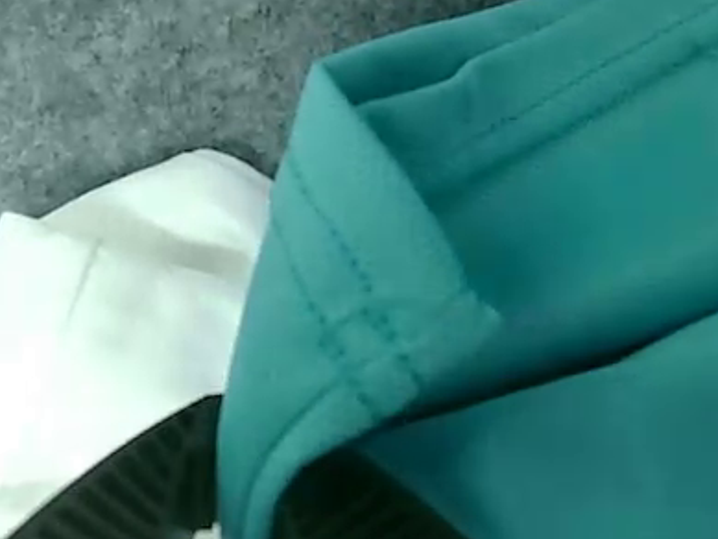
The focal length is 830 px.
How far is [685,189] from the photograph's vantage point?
142 millimetres

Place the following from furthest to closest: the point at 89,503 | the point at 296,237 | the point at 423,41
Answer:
the point at 423,41 → the point at 296,237 → the point at 89,503

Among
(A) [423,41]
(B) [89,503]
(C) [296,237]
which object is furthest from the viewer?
(A) [423,41]

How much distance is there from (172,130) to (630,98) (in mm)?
85

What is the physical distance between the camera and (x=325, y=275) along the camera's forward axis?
12.1cm

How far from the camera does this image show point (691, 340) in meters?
0.140

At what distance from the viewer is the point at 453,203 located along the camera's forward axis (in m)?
0.142

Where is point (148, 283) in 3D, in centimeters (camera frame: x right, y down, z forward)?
(-3.8, 0.3, 14.8)

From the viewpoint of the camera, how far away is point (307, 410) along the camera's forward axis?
0.386 feet

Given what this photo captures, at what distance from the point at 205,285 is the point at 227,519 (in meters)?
0.047

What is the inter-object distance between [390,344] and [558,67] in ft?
0.189

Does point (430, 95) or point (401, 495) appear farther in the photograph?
point (430, 95)

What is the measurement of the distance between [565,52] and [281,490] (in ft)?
0.279

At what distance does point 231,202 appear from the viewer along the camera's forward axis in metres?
0.157

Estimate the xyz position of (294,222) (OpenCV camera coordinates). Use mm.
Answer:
(-10, -7, 124)

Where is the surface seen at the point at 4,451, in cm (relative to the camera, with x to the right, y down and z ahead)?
(-6.6, 3.4, 15.1)

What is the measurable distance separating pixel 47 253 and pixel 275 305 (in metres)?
0.052

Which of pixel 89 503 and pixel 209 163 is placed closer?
pixel 89 503

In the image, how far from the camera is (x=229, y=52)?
0.162 meters

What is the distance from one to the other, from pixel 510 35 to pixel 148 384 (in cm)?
8.7

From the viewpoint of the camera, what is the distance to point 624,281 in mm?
141

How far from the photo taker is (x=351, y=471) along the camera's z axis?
0.114m

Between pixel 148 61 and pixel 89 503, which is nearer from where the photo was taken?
pixel 89 503
